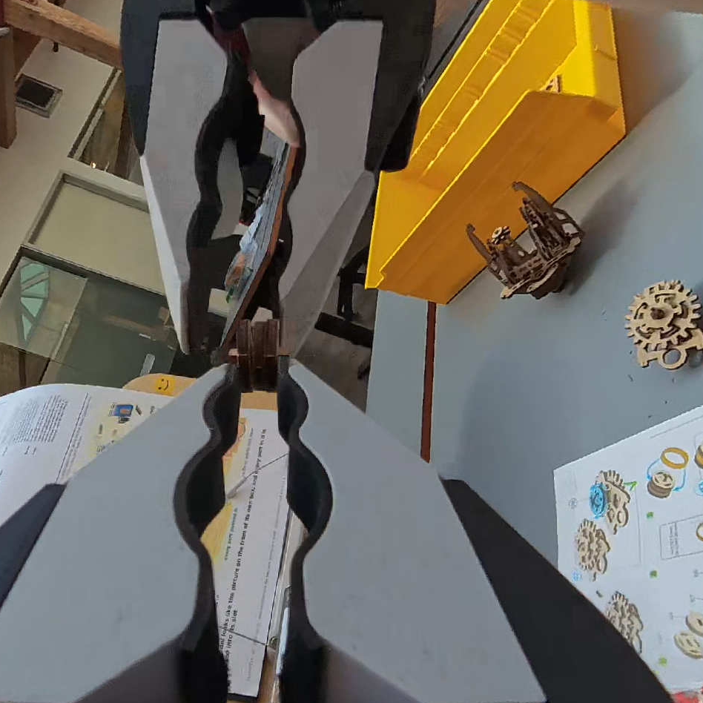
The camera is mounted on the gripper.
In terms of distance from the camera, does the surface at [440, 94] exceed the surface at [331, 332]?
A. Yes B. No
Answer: B. No
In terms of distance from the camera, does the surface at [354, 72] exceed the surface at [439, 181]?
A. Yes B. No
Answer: B. No
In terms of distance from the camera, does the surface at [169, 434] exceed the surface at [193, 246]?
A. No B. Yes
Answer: A. No
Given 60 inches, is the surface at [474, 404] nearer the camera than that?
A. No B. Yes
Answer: B. Yes
